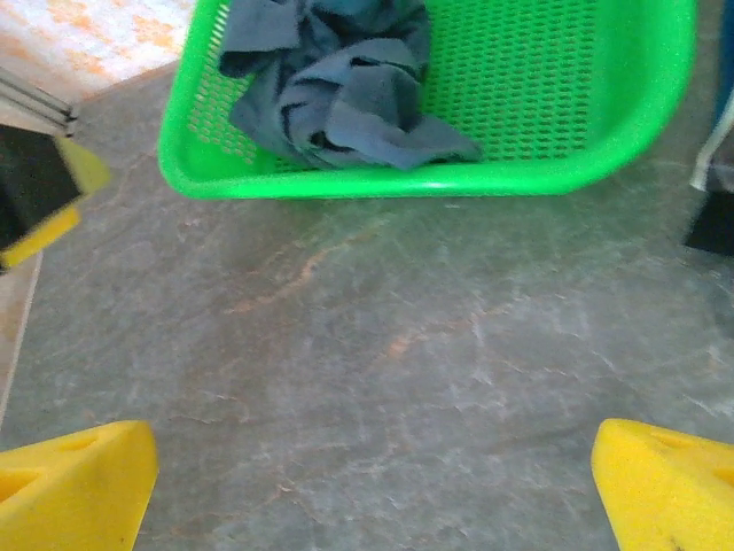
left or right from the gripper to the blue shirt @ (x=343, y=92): left
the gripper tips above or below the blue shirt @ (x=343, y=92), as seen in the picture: below
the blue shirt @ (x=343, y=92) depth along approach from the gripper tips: 8.8 inches
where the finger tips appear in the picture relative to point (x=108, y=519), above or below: above
